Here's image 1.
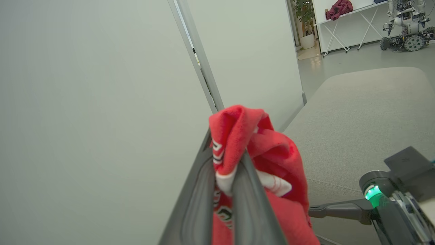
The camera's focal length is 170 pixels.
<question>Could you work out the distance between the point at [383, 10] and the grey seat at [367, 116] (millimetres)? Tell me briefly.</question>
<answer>Somewhere around 3077 millimeters.</answer>
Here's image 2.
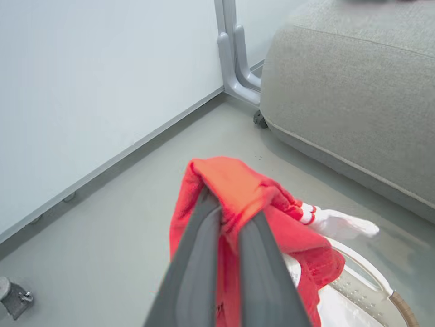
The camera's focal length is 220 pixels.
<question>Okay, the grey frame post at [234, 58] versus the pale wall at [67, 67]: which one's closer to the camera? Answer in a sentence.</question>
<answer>The pale wall sits closer.</answer>
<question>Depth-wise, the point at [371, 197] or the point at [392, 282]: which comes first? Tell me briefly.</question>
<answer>Closer: the point at [392, 282]</answer>
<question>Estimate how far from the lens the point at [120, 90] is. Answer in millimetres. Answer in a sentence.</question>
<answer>I'd estimate 538 millimeters.</answer>
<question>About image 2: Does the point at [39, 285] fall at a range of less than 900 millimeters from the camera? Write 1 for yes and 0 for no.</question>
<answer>1</answer>
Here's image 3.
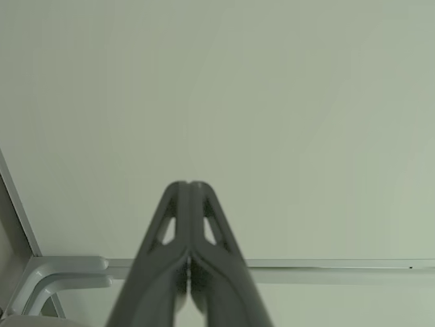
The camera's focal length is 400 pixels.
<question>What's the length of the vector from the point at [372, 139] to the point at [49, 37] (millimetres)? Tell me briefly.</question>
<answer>Around 614 millimeters.</answer>
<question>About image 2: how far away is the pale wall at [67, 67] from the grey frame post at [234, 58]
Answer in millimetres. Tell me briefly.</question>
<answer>Best guess: 492 millimeters.</answer>
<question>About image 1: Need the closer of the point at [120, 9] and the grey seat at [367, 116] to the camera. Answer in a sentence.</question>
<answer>The point at [120, 9] sits closer.</answer>
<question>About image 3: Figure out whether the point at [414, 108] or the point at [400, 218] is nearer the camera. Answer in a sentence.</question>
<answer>That would be the point at [414, 108].</answer>
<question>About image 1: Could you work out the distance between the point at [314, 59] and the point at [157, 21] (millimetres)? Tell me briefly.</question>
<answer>Estimated: 3844 millimeters.</answer>
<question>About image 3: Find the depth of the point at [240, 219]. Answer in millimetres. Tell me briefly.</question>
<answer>About 863 millimeters from the camera.</answer>
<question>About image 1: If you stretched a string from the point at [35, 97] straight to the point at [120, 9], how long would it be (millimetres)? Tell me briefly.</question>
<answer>About 366 millimeters apart.</answer>
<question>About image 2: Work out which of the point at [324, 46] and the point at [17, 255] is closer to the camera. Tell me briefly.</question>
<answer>the point at [324, 46]</answer>
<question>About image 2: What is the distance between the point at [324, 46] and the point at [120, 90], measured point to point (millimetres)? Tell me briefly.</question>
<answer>447 millimeters</answer>
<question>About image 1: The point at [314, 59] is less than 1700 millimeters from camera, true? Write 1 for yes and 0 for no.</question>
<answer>0</answer>
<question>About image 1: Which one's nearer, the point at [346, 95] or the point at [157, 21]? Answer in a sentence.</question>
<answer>That would be the point at [157, 21].</answer>
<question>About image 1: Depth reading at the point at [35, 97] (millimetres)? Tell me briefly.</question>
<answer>Roughly 407 millimeters from the viewpoint.</answer>
